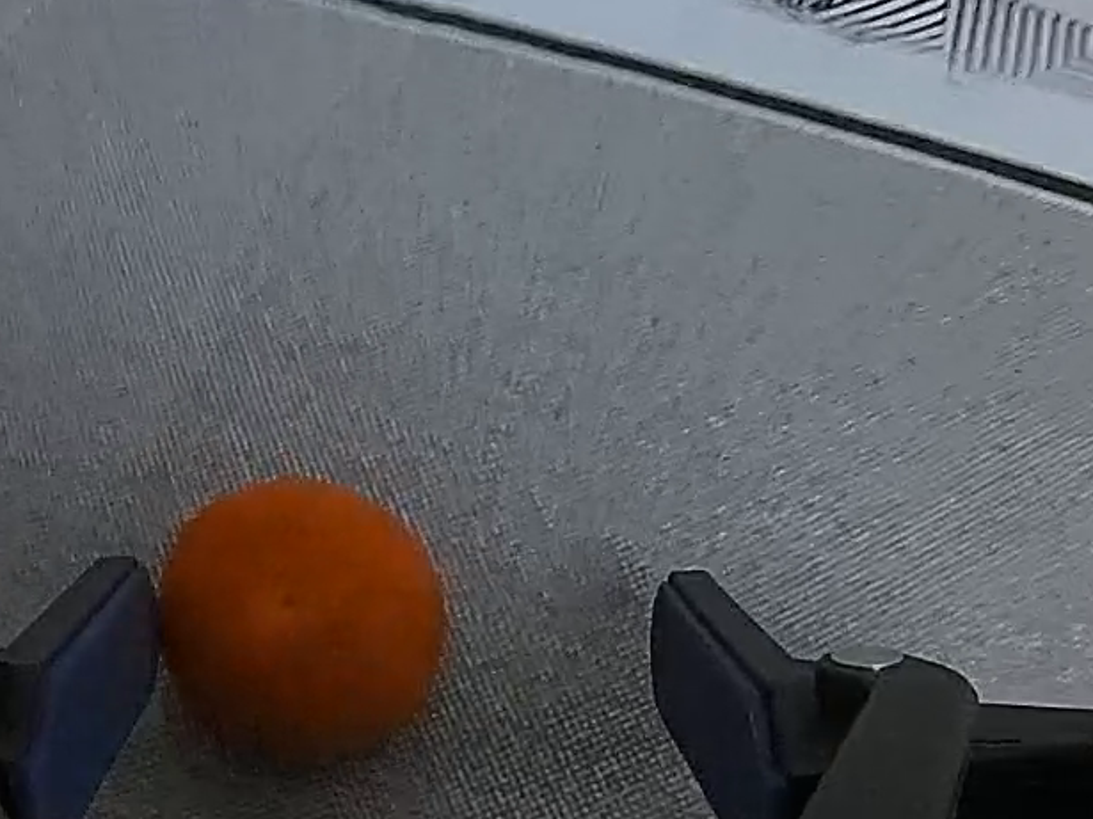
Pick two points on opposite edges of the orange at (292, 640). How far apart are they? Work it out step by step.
Real size ≈ 3.7 cm
Edges: (254, 750), (346, 489)
Apparent size = √((346 - 254)² + (750 - 489)²) = 277 px
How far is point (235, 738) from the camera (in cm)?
17.2
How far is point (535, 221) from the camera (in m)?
0.23
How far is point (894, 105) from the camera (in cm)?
24.5
